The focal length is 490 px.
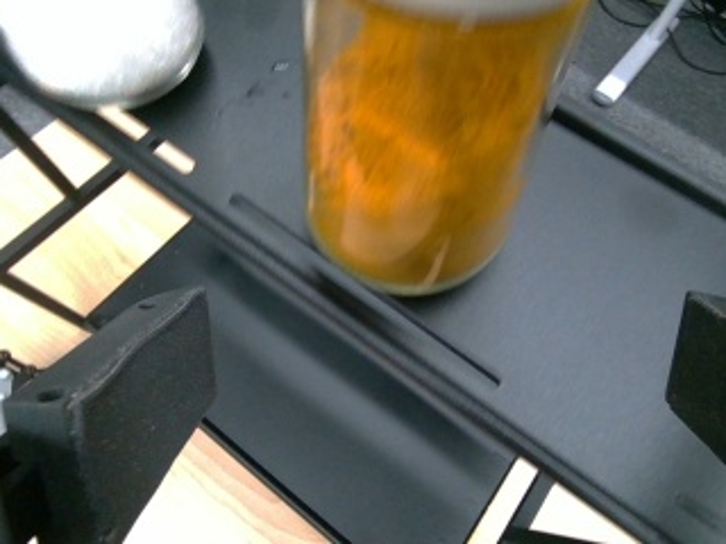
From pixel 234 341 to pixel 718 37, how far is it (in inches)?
93.39

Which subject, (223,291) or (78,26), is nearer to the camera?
(78,26)

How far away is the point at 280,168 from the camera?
21.3 centimetres

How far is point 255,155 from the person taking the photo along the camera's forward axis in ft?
0.705

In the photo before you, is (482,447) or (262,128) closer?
(262,128)

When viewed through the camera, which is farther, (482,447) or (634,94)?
(634,94)

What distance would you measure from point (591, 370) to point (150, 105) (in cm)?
21.6

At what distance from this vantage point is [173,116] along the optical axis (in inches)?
8.66

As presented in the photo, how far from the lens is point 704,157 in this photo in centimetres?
165.3

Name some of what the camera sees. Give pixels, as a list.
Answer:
- orange jar (432, 137)

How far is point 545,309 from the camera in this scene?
200mm

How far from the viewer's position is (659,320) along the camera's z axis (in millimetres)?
201

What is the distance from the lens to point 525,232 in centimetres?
21.5

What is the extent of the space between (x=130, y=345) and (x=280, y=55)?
203mm

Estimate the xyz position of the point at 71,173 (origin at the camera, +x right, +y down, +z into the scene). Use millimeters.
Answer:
(-315, -107, 554)

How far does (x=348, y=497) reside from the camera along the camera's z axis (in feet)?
1.387

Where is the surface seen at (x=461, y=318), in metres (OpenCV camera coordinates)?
(0.040, 0.019, 0.195)

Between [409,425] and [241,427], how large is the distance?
151 millimetres
